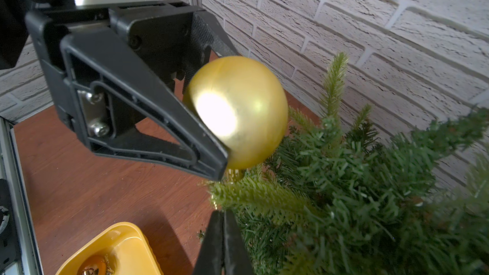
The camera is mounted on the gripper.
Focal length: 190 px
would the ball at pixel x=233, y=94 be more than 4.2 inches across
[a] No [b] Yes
[a] No
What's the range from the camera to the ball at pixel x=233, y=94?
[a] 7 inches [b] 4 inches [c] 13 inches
[b] 4 inches
